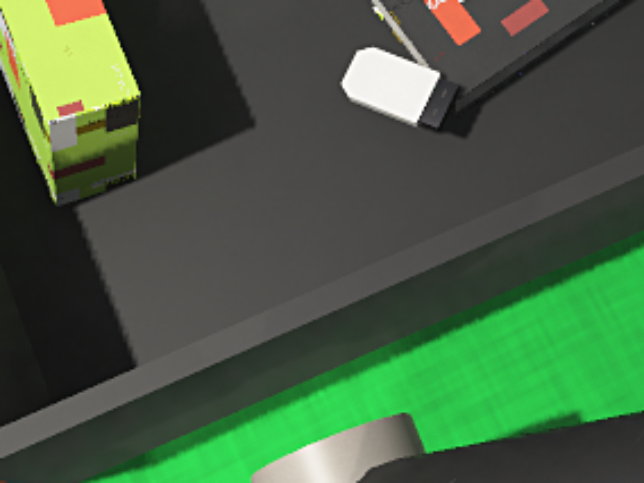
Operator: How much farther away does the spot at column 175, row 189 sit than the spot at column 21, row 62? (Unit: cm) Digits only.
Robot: 8.3
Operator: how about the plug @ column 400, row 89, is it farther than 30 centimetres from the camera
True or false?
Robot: True
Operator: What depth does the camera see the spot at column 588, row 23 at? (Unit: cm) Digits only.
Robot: 60.2
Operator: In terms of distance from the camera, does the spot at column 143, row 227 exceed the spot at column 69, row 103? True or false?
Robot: True
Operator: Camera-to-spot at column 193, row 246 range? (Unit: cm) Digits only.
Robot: 59.8
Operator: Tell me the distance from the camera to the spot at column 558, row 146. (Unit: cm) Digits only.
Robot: 59.1
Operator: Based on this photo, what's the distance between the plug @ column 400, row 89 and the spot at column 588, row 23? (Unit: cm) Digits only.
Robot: 10.2
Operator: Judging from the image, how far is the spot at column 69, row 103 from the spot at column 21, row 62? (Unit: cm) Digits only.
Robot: 2.7
